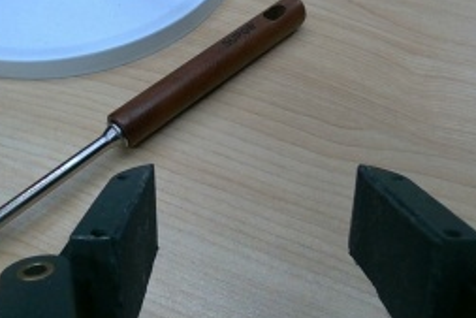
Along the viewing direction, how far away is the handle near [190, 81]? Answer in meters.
0.191 meters
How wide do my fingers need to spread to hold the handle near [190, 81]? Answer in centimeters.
1.8 centimeters
